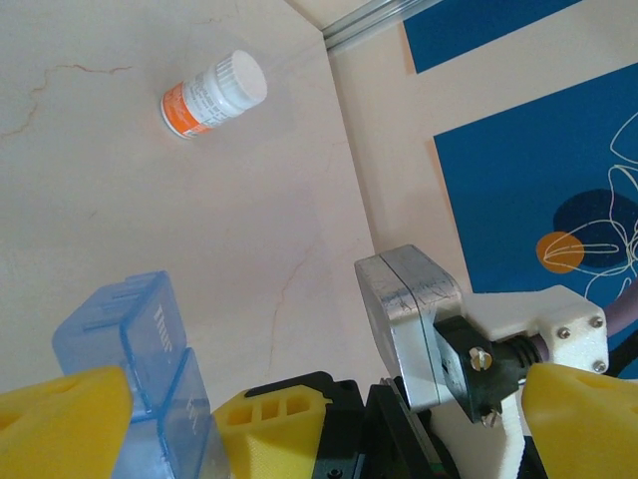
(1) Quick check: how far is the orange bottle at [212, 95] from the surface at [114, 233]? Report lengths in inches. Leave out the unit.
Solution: 4.9
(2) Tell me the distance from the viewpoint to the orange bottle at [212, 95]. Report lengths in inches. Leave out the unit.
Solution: 11.6
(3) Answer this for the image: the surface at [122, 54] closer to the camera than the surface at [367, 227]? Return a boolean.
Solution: true
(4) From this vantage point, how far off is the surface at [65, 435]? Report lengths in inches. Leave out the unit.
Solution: 2.8
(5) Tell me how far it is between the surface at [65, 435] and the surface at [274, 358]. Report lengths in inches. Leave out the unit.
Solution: 12.1
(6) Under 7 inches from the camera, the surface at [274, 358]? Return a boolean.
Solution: false
